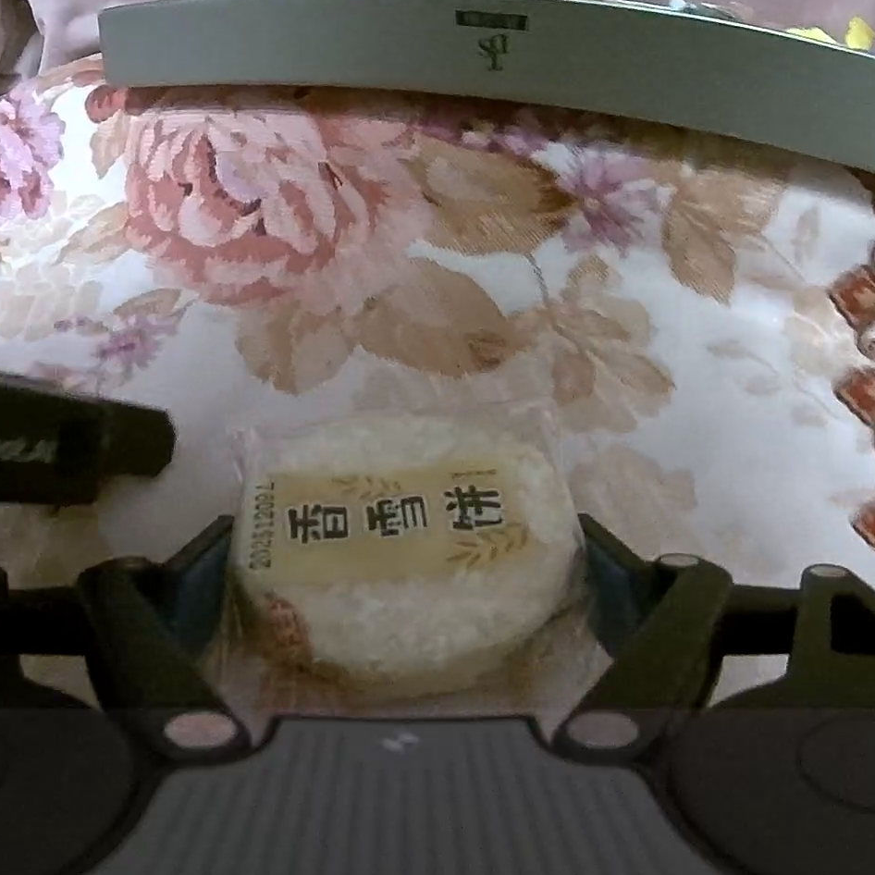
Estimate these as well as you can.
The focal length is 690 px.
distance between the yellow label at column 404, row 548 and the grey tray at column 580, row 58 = 15.8 centimeters
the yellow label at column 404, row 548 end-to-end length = 5.1 centimeters
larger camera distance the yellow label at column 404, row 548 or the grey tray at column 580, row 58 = the grey tray
